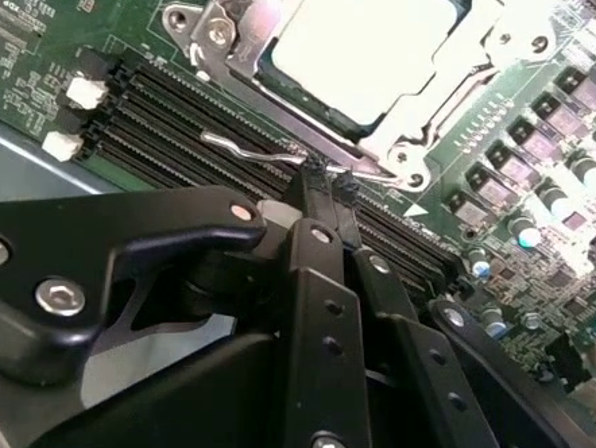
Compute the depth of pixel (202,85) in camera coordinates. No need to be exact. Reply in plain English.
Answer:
17 centimeters from the camera.
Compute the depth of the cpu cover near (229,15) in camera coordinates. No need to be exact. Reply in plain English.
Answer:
16 centimeters from the camera.
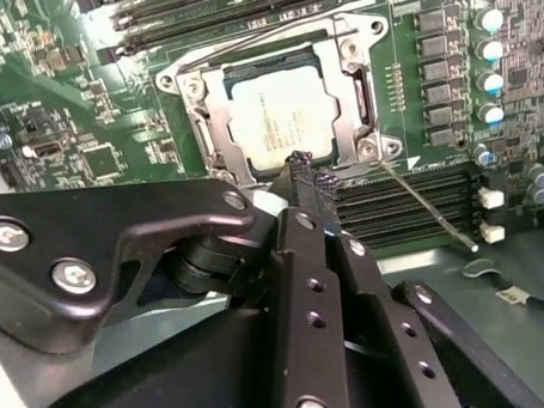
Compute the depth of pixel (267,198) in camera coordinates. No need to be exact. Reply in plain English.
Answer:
13 centimeters from the camera.
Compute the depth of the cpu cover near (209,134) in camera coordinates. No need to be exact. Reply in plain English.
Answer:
22 centimeters from the camera.
